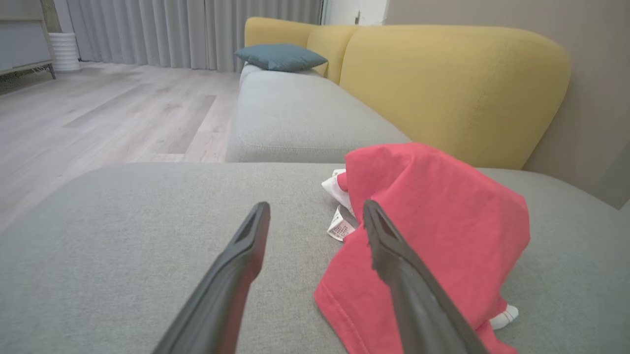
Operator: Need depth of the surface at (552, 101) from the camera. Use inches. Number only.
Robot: 24
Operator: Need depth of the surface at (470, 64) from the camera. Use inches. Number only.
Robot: 24
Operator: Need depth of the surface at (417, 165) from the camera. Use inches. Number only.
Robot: 9
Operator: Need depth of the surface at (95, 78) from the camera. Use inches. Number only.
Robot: 85
